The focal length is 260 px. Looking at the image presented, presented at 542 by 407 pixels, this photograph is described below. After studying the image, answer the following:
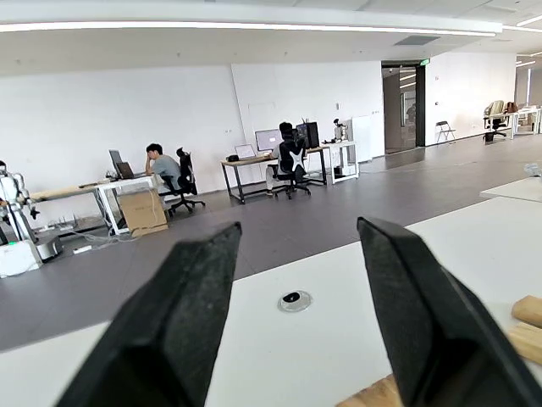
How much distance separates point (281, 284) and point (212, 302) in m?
0.389

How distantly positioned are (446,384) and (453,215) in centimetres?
69.8

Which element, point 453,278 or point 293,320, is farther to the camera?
point 293,320

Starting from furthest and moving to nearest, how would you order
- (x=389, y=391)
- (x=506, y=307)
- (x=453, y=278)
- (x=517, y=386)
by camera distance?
(x=506, y=307) → (x=389, y=391) → (x=453, y=278) → (x=517, y=386)

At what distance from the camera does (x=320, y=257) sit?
1.702 ft

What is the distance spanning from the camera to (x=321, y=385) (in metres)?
0.262

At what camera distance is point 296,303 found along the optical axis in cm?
39.2

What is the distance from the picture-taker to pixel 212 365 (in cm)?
7.3

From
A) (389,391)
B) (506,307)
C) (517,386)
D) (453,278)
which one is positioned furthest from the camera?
(506,307)

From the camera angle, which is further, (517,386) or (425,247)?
(425,247)

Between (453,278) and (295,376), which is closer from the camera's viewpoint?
(453,278)

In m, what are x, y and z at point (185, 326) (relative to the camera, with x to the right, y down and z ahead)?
(-0.024, 0.026, 0.060)

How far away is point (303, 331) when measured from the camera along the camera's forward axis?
1.109 ft

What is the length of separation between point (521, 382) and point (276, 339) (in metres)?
0.322

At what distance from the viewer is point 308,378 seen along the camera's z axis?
27.2 cm

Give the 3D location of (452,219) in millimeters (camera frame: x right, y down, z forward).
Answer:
(400, 7, 621)

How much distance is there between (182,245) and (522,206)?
0.851 meters

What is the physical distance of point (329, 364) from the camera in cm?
28.6

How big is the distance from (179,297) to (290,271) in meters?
0.436

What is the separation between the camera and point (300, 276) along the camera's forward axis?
0.465 metres

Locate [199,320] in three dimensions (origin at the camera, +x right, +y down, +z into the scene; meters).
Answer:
(-0.022, 0.026, 0.065)

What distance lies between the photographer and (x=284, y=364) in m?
0.293

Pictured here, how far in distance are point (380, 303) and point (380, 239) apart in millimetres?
20
